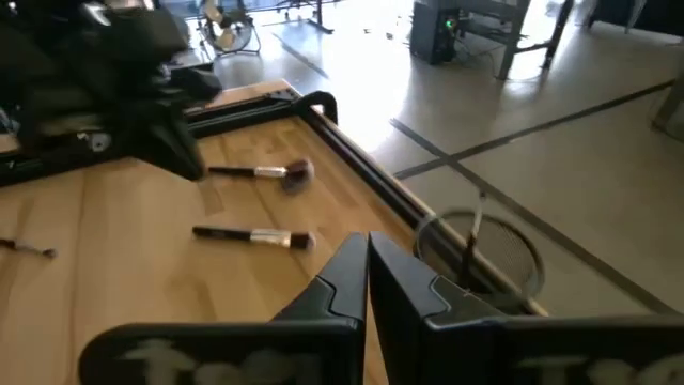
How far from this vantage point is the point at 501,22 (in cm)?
303.0

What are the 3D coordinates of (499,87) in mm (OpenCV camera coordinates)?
(1316, -846, 2848)

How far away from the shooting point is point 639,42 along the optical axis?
3.72 meters

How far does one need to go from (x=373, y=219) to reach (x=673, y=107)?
2823 millimetres

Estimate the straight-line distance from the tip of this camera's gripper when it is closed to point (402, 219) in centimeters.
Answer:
31.8

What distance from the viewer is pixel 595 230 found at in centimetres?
155.5

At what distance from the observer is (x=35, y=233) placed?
41.1 cm

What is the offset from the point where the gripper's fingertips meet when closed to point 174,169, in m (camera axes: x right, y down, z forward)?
(-0.159, -0.037, 0.203)

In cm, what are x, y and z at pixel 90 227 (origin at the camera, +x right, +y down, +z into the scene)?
(-30.3, 4.5, 41.8)

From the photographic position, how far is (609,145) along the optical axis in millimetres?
2115

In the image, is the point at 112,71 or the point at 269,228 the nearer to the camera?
the point at 112,71

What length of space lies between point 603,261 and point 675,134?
1.49m

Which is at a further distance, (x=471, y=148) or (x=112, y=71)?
(x=471, y=148)

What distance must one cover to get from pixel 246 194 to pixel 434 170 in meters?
1.62

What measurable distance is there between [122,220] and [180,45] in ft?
0.83

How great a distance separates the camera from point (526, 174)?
74.86 inches

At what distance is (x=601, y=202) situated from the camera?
1.71 meters

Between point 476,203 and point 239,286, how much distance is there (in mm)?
1568

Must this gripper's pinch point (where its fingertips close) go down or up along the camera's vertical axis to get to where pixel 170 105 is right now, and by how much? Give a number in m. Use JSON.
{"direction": "up", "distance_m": 0.094}

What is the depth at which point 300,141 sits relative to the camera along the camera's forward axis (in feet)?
1.86

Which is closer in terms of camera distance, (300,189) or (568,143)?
(300,189)

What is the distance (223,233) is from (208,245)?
2.1cm

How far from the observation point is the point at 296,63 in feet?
10.99

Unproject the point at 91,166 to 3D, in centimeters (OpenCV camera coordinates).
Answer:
(-37.7, -3.6, 52.3)

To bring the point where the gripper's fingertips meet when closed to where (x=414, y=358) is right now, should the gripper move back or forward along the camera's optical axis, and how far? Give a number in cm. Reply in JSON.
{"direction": "back", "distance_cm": 4.4}

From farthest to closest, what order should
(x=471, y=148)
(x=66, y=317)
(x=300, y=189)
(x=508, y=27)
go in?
1. (x=508, y=27)
2. (x=471, y=148)
3. (x=300, y=189)
4. (x=66, y=317)

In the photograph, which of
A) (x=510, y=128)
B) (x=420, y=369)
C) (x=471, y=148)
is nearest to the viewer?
(x=420, y=369)
